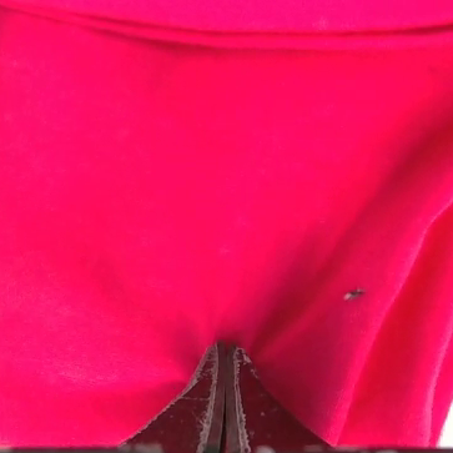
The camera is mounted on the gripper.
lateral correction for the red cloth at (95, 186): 4 centimetres to the left
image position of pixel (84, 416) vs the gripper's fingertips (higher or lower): lower
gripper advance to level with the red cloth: 3 centimetres
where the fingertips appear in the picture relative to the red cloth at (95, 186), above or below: below
